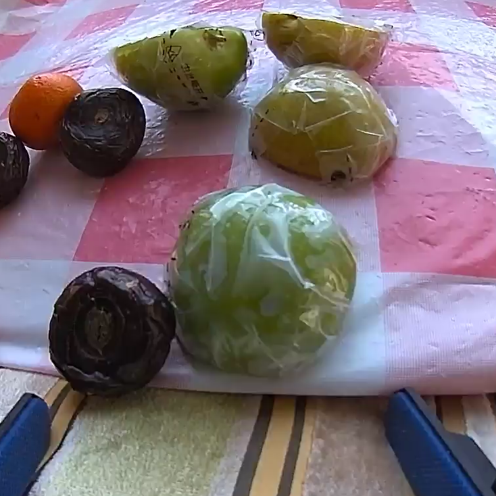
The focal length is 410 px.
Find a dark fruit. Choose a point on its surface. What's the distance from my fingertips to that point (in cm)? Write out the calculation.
Where the fingertips would meet: at (222, 396), depth ≈ 12.9 cm
Dark fruit: at (110, 329), depth ≈ 10.9 cm
Forward = object depth - fingertip depth = 10.9 - 12.9 = -2.0 cm
Right of the fingertips ≈ -3.1 cm
Down from the fingertips ≈ -2.4 cm
Distance = √(forward² + right² + down²) = √((-2.0)² + (-3.1)² + (-2.4)²) = 4.4 cm
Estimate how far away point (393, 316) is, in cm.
11.6
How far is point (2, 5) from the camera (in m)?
0.32
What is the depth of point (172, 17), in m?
0.26
